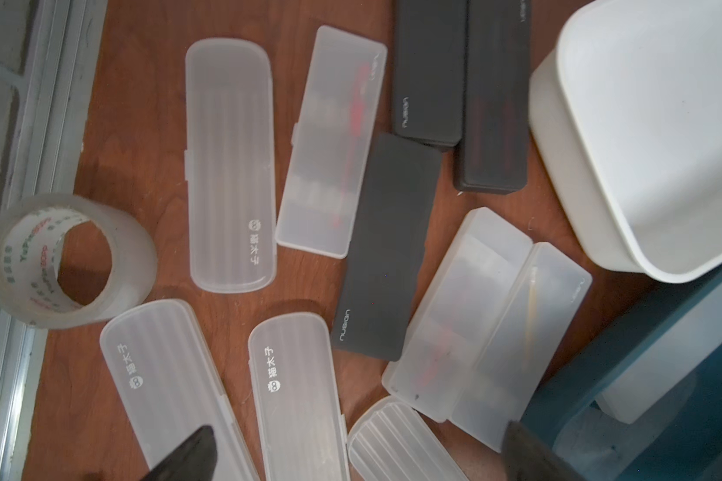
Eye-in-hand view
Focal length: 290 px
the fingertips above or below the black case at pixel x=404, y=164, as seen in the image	below
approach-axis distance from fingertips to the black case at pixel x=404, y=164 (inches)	9
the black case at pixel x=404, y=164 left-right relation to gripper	right
